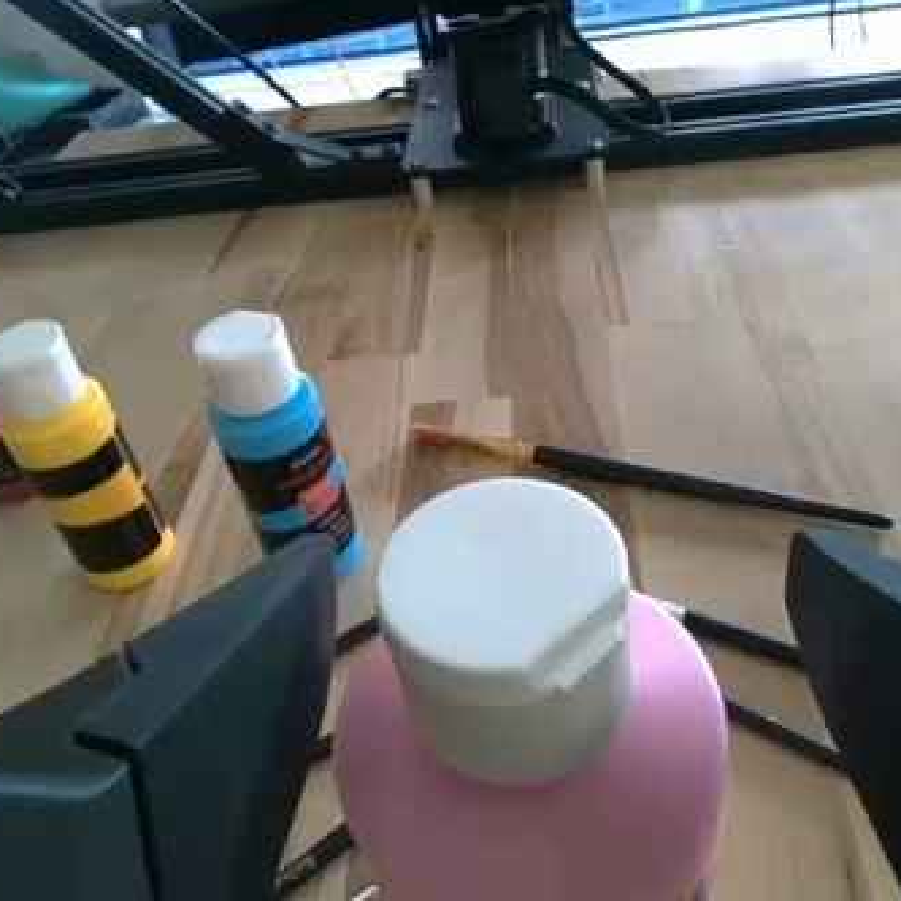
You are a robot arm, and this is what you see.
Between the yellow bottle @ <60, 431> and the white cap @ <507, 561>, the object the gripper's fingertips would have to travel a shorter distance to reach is the white cap.
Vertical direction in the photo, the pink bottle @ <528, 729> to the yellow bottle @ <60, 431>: up.
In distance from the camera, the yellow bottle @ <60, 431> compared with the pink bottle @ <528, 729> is farther.
